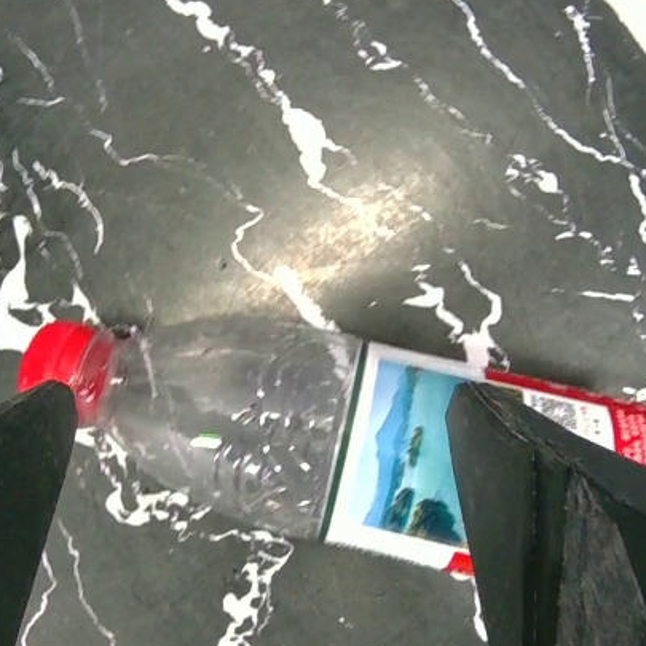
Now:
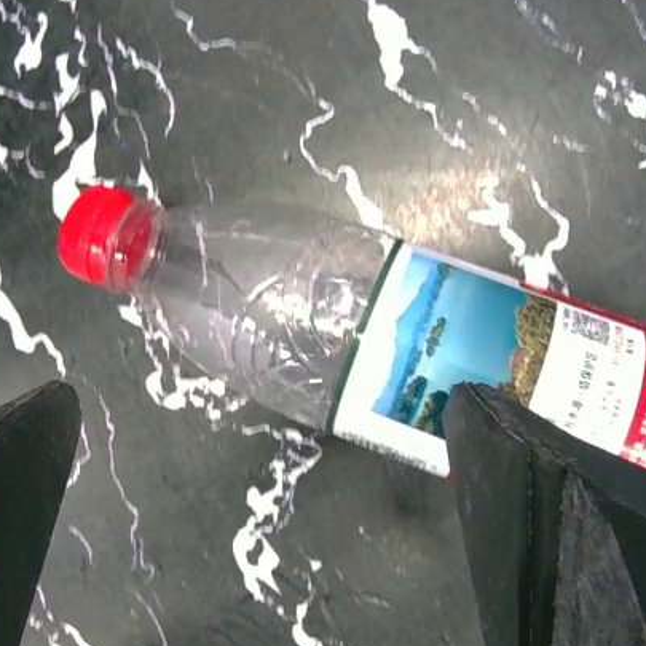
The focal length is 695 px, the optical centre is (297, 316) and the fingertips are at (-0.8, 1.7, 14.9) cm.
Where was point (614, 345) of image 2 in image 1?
[583, 428]
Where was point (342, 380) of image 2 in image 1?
[332, 493]
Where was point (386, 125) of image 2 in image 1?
[315, 222]
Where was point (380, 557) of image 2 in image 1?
[364, 644]
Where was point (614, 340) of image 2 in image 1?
[582, 422]
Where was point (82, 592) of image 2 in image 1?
out of view
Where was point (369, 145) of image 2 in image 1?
[301, 244]
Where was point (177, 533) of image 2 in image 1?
out of view
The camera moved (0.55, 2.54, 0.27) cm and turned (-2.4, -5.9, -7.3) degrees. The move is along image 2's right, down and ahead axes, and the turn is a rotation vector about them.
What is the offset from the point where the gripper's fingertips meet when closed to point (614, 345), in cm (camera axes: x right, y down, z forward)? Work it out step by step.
In image 1: (583, 428)
Lens distortion: small
With the camera's turn undone = (583, 428) rotated by (2.4, 5.9, 7.3) degrees = (652, 445)
Parallax in y = 445 - 345 = 100 px
Pixels from centre = 445 - 316 = 129 px
Depth = (focal length × move down - pixels from centre × move ahead) / parallax = (695 × 2.54 - 129 × 0.27) / 100 = (1765.3 - 34.83) / 100 = 1730.47 / 100 = 17.3 cm
Right of the camera = (x - centre x) × depth / focal length = (614 - 297) × 17.3 / 695 = 7.9 cm
Down from the camera = (y - centre y) × depth / focal length = (345 - 316) × 17.3 / 695 = 0.7 cm
From the fingertips = (right, down, depth) - fingertips = (7.9, 0.7, 17.3) - (-0.8, 1.7, 14.9) = (8.7, -1.0, 2.4) cm
Between the fingers? no
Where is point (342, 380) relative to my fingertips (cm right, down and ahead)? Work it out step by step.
In image 1: (332, 493)
Lens distortion: small
With the camera's turn undone = (332, 493) rotated by (2.4, 5.9, 7.3) degrees = (382, 471)
Parallax in y = 471 - 380 = 91 px
Pixels from centre = 471 - 316 = 155 px
Depth = (focal length × move down - pixels from centre × move ahead) / parallax = (695 × 2.54 - 155 × 0.27) / 91 = (1765.3 - 41.85) / 91 = 1723.45 / 91 = 18.9 cm
Right of the camera = (x - centre x) × depth / focal length = (342 - 297) × 18.9 / 695 = 1.2 cm
Down from the camera = (y - centre y) × depth / focal length = (380 - 316) × 18.9 / 695 = 1.7 cm
From the fingertips = (right, down, depth) - fingertips = (1.2, 1.7, 18.9) - (-0.8, 1.7, 14.9) = (2.0, 0.0, 4.0) cm
Between the fingers? no
